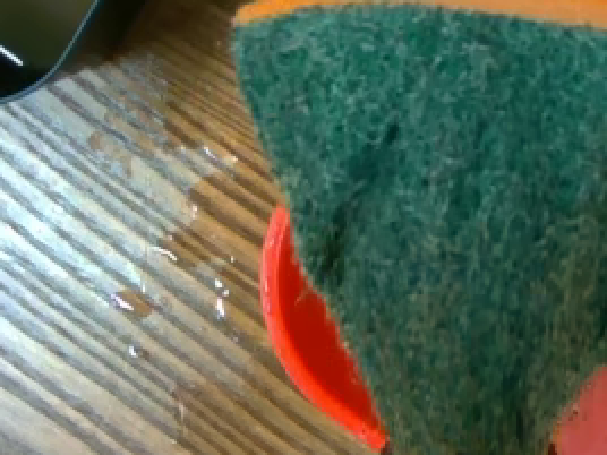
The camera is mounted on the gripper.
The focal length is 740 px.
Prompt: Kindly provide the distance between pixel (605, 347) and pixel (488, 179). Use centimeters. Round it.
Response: 2 centimeters

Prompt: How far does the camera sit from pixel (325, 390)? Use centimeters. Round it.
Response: 21 centimeters

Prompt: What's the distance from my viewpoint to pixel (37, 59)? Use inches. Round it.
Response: 9 inches

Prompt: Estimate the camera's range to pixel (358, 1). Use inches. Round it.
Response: 3 inches

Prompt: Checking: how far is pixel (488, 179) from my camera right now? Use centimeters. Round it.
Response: 6 centimeters

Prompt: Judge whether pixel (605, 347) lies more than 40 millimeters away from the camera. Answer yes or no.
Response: yes

